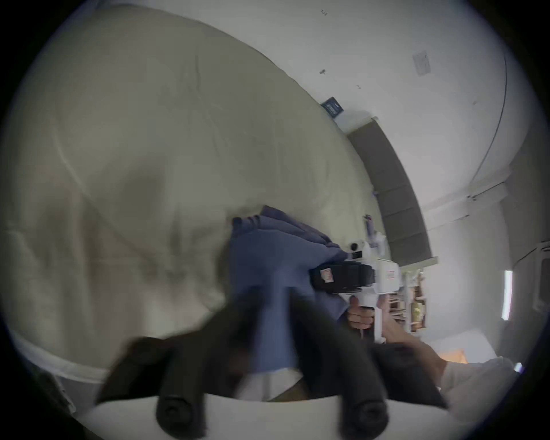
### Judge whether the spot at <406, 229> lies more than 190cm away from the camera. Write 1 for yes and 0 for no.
0

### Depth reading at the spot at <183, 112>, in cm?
Roughly 15.8cm

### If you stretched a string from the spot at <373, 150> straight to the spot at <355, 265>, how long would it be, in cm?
Roughly 114.5cm

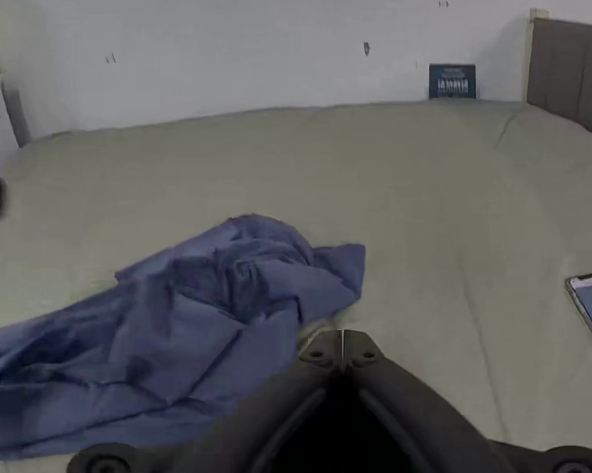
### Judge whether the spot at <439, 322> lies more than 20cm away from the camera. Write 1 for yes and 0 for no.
1

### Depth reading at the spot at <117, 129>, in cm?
Roughly 115.8cm

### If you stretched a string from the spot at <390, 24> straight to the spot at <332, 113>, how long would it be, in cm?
Roughly 38.0cm

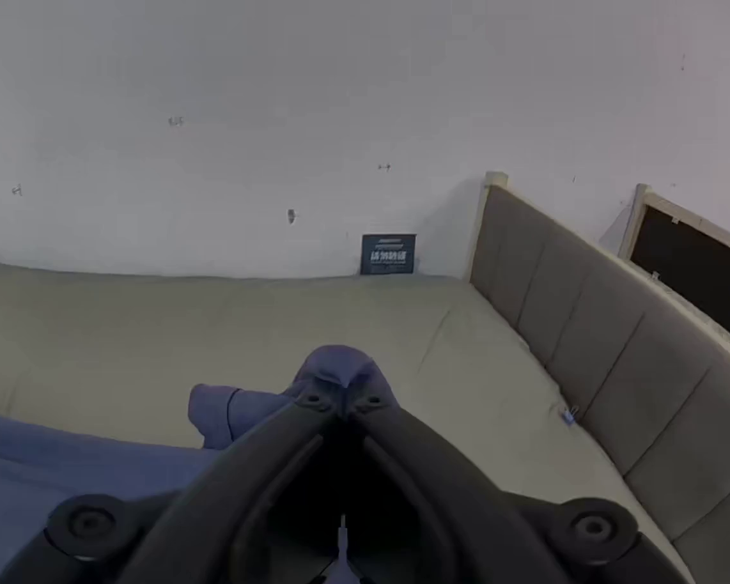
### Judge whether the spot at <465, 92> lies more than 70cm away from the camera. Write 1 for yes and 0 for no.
1

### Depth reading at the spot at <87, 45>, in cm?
Roughly 64.8cm

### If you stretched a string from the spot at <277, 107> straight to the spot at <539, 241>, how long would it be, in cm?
Roughly 76.8cm

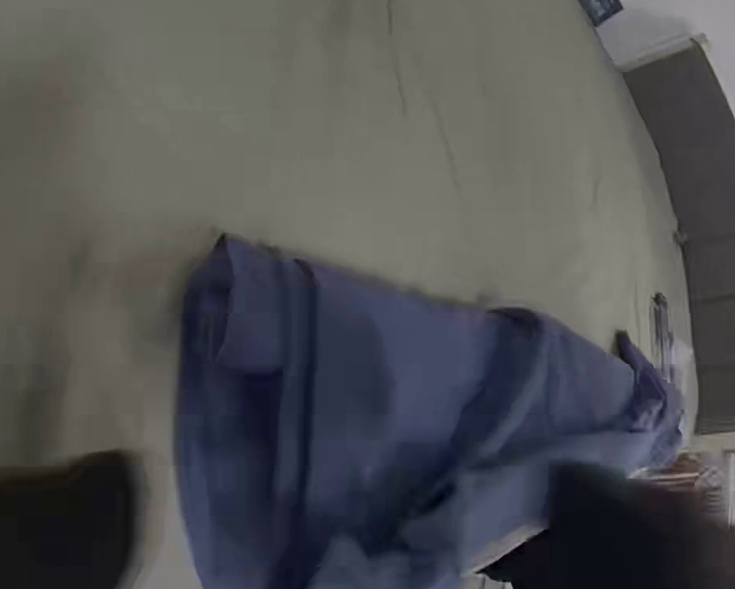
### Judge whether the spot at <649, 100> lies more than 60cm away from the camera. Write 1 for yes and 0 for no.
1

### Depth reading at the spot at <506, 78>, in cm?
Roughly 35.5cm

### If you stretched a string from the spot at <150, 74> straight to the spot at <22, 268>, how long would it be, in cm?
Roughly 7.8cm

